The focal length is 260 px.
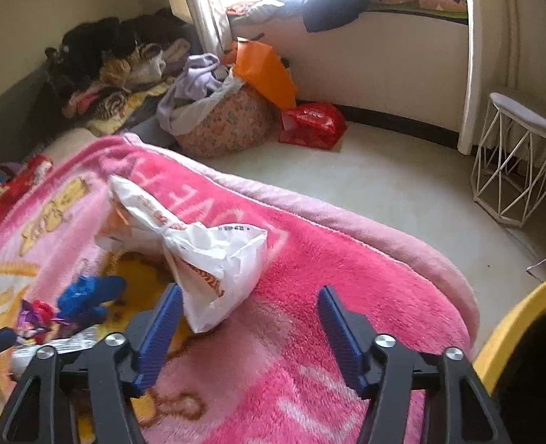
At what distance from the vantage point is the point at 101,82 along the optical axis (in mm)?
1093

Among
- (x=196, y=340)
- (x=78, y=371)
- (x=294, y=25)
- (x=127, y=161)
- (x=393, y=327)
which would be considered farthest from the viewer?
(x=294, y=25)

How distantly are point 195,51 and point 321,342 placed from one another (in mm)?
1771

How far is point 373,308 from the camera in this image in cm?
15.2

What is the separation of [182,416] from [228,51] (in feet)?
5.22

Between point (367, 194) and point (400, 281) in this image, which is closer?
point (400, 281)

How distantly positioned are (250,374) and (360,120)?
144.4cm

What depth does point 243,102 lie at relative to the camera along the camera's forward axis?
3.850 feet

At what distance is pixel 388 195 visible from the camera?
36.41 inches

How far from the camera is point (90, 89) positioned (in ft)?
3.49

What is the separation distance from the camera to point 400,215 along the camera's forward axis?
33.40 inches

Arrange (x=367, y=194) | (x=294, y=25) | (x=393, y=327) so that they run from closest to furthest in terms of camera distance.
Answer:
1. (x=393, y=327)
2. (x=367, y=194)
3. (x=294, y=25)

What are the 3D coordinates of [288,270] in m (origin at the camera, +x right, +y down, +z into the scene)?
(0.012, 0.036, 0.189)

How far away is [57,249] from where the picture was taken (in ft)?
0.80

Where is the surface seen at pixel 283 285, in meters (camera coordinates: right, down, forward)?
(0.008, 0.046, 0.182)

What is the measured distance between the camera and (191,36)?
128.5cm

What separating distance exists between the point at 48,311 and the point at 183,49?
5.531 feet

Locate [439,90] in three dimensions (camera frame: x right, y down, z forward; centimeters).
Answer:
(78.5, -60.5, 89.1)

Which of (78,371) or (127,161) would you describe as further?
(127,161)

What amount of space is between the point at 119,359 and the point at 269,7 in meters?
1.61

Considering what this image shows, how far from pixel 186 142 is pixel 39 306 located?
1.26 metres

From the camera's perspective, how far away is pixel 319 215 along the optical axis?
0.752 ft
